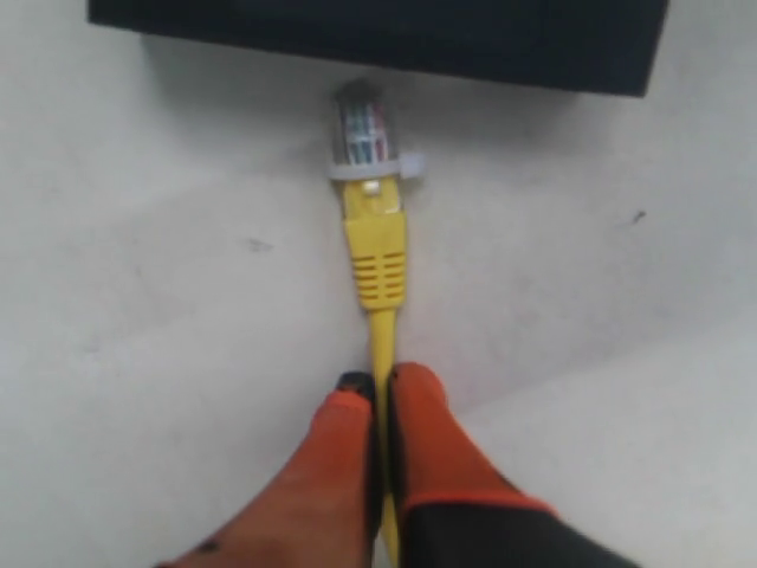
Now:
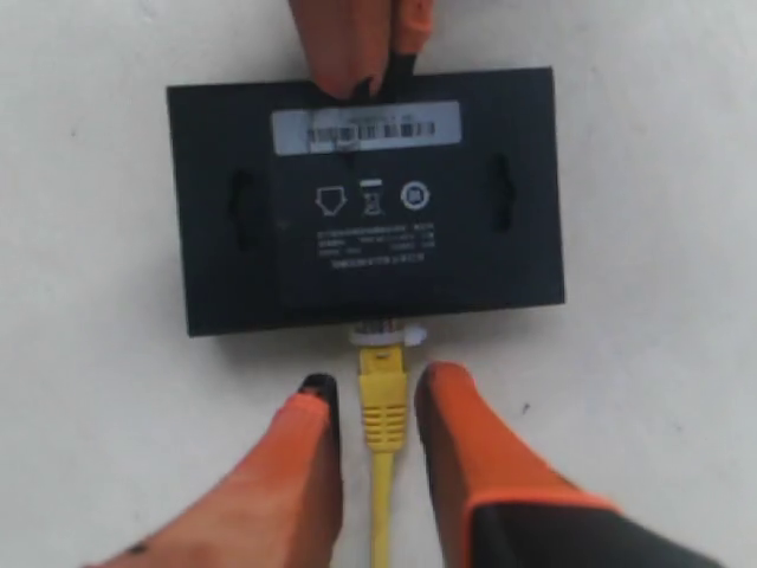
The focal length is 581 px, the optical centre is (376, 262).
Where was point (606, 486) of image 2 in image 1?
[708, 336]
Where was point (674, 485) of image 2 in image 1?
out of view
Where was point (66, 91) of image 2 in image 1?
out of view
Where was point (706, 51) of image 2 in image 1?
out of view
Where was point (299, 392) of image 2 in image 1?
on the gripper
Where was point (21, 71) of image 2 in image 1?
out of view
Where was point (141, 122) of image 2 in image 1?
out of view
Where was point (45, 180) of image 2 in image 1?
out of view
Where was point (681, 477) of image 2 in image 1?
out of view
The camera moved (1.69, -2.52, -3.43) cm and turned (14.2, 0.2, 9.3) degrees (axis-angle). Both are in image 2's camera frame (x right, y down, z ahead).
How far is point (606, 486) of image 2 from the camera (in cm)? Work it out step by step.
In image 1: (708, 336)
Lens distortion: small
With the camera's turn undone = (708, 336) rotated by (-14.2, -0.2, -9.3) degrees = (743, 430)
Disparity in x = 743 - 606 = 137 px
Pixels from centre = 743 - 376 = 367 px
Depth = (focal length × move right - pixels from centre × move ahead) / disparity = (581 × 1.69 - 367 × (-3.43)) / 137 = (981.89 - (-1258.81)) / 137 = 2240.7 / 137 = 16.4 cm
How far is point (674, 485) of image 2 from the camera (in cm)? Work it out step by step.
In image 1: out of view, so can't triangulate
Depth by eye ≈ 16.7 cm
